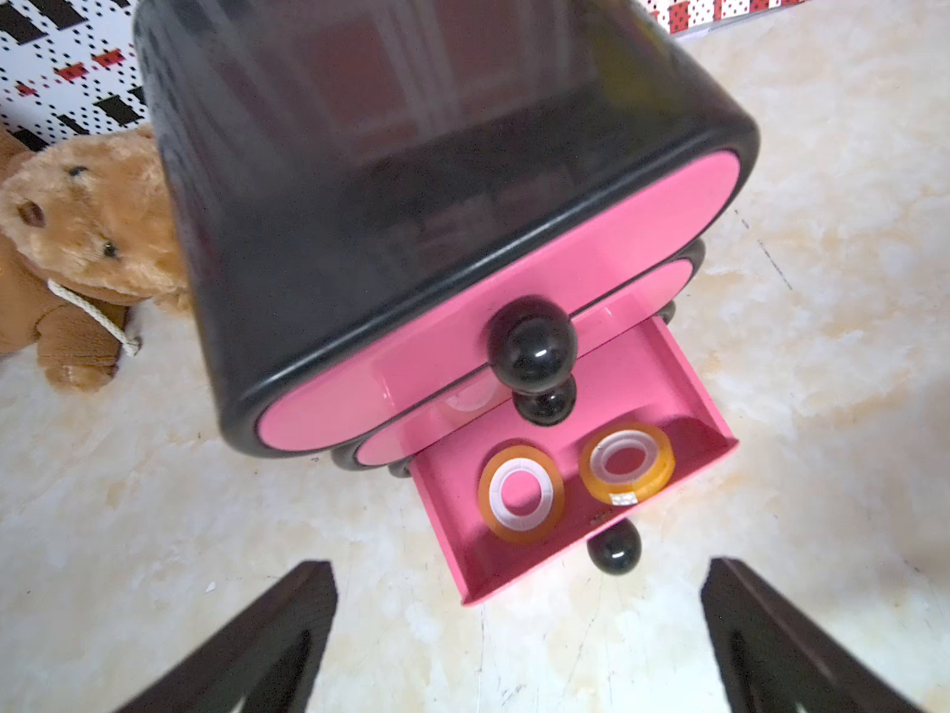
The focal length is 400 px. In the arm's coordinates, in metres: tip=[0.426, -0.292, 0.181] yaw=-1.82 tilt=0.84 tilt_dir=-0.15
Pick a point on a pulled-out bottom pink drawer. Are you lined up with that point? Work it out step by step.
Pulled-out bottom pink drawer: pixel (633, 380)
Spot straight below the gripper: (541, 544)
Offset right in the picture ≈ 0.059 m
Offset up in the picture ≈ 0.088 m
Picture right, in the arm's axes = (cos(yaw), sin(yaw)) = (cos(-1.82), sin(-1.82)) = (-0.247, -0.969)
Picture up, in the arm's axes = (-sin(yaw), cos(yaw)) = (0.969, -0.247)
Move = offset right × picture right + offset up × picture up = 0.059 × (-0.247, -0.969) + 0.088 × (0.969, -0.247) = (0.071, -0.079) m
Target = tip + move = (0.426, -0.292) + (0.071, -0.079) = (0.497, -0.371) m
Distance to move = √(0.071² + (-0.079)²) = 0.106 m
Lined up (within 0.02 m)? 0.106 ≥ 0.02, so no
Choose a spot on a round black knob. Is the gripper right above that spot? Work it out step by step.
Round black knob: pixel (532, 346)
Spot straight below the gripper: (541, 544)
Offset right in the picture ≈ 0.005 m, after correcting for the viewing angle (in raw pixels, the point is left of the landing spot)
Offset up in the picture ≈ 0.057 m
Picture right, in the arm's axes = (cos(yaw), sin(yaw)) = (cos(-1.82), sin(-1.82)) = (-0.247, -0.969)
Picture up, in the arm's axes = (-sin(yaw), cos(yaw)) = (0.969, -0.247)
Move = offset right × picture right + offset up × picture up = 0.005 × (-0.247, -0.969) + 0.057 × (0.969, -0.247) = (0.054, -0.019) m
Target = tip + move = (0.426, -0.292) + (0.054, -0.019) = (0.480, -0.311) m
Distance to move = √(0.054² + (-0.019)²) = 0.057 m
Lined up (within 0.02 m)? 0.057 ≥ 0.02, so no
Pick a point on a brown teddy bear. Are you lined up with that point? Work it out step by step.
Brown teddy bear: pixel (80, 216)
Spot straight below the gripper: (541, 544)
Offset right in the picture ≈ -0.295 m
Offset up in the picture ≈ 0.186 m
Picture right, in the arm's axes = (cos(yaw), sin(yaw)) = (cos(-1.82), sin(-1.82)) = (-0.247, -0.969)
Picture up, in the arm's axes = (-sin(yaw), cos(yaw)) = (0.969, -0.247)
Move = offset right × picture right + offset up × picture up = -0.295 × (-0.247, -0.969) + 0.186 × (0.969, -0.247) = (0.253, 0.240) m
Target = tip + move = (0.426, -0.292) + (0.253, 0.240) = (0.679, -0.052) m
Distance to move = √(0.253² + 0.240²) = 0.349 m
Lined up (within 0.02 m)? 0.349 ≥ 0.02, so no
